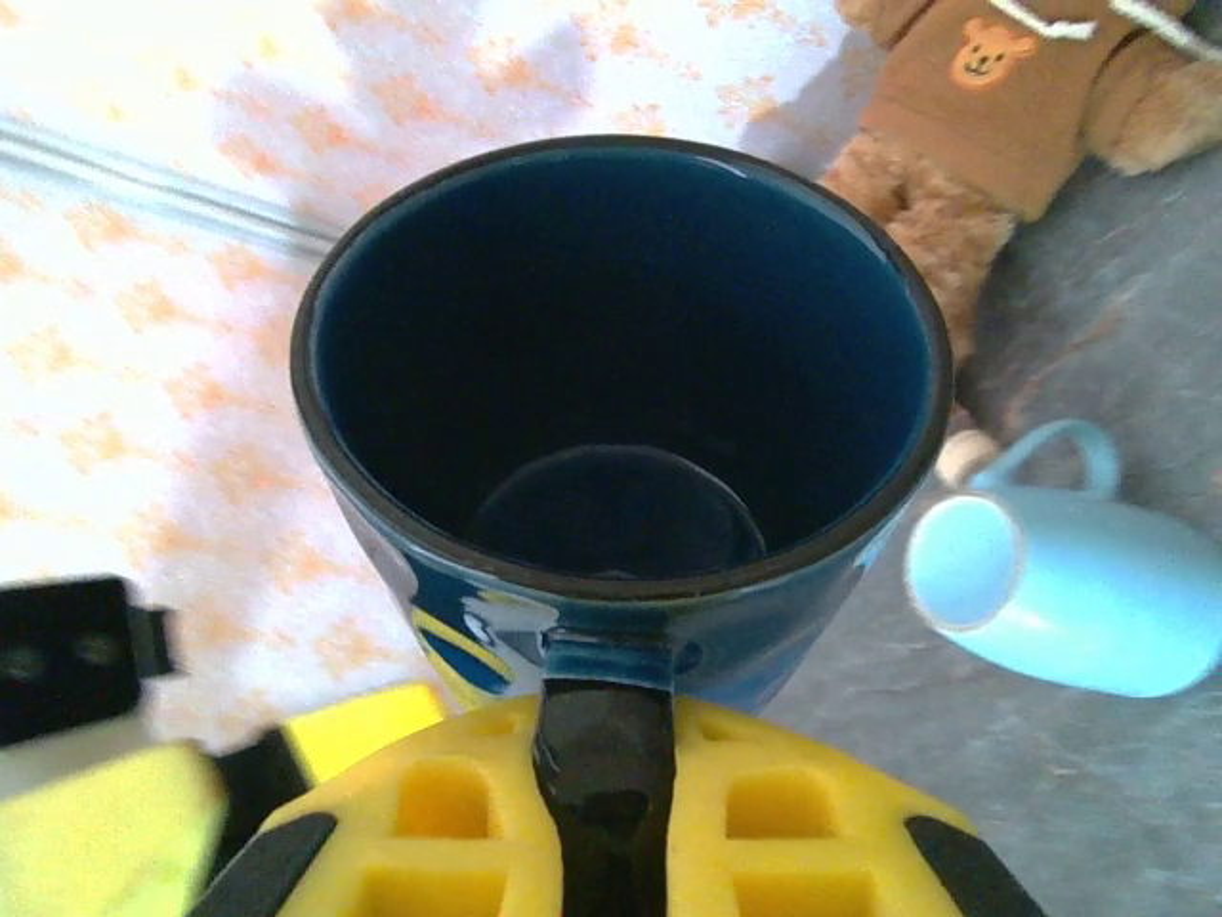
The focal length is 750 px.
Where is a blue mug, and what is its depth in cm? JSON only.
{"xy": [621, 383], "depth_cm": 16.1}
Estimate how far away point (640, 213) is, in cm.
13.3
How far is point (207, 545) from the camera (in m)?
0.67
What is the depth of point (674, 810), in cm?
6.5
